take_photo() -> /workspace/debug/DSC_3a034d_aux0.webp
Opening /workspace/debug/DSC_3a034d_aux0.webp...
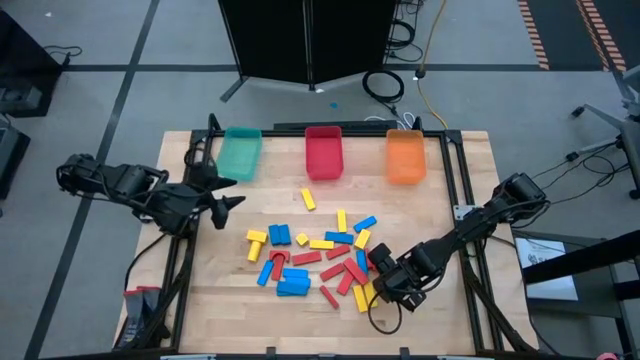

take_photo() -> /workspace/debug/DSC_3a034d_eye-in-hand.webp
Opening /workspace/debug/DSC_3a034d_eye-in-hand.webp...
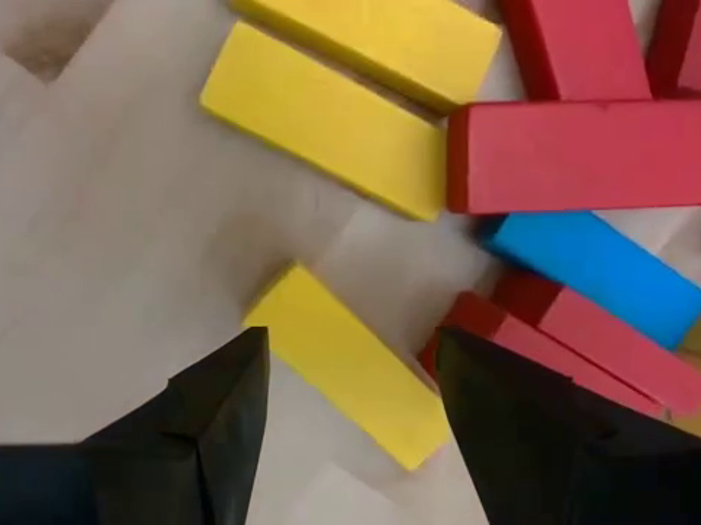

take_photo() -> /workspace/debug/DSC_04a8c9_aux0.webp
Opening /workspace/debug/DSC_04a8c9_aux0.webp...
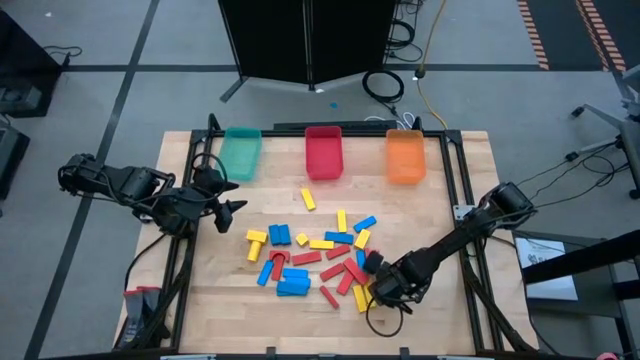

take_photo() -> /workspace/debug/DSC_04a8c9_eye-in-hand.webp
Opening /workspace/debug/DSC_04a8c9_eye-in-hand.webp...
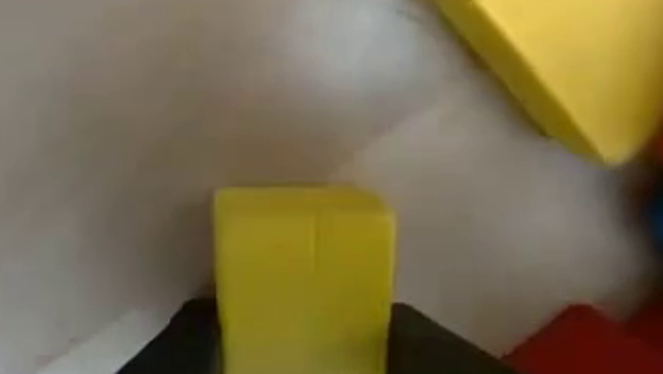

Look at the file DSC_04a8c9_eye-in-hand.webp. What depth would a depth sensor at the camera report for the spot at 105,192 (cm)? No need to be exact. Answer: About 9 cm.
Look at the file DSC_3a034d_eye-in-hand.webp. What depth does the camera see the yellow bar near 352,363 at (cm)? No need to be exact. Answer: Maybe 14 cm.
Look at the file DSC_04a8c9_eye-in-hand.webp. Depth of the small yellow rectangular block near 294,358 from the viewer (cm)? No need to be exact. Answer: I'd estimate 9 cm.
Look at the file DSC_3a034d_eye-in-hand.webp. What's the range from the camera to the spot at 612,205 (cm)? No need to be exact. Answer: The spot at 612,205 sits about 14 cm away.
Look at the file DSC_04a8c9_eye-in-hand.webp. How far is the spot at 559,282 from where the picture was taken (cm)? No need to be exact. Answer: Roughly 12 cm from the viewpoint.
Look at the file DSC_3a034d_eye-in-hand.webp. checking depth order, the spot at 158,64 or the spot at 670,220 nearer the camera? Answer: The spot at 158,64 is in front.
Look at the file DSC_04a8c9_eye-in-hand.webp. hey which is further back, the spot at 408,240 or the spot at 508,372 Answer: The spot at 408,240 is more distant.
